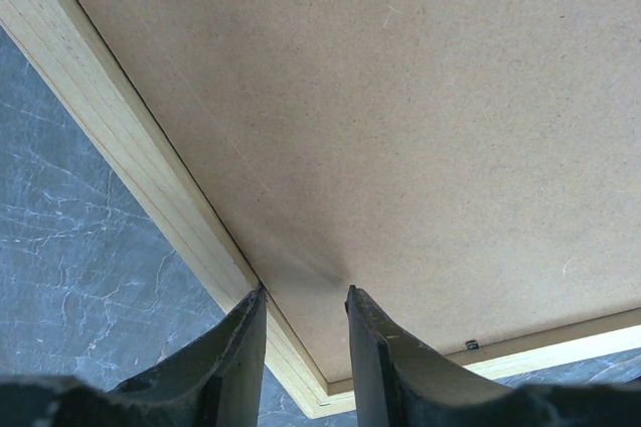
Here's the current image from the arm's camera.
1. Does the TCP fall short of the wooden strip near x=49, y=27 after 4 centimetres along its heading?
no
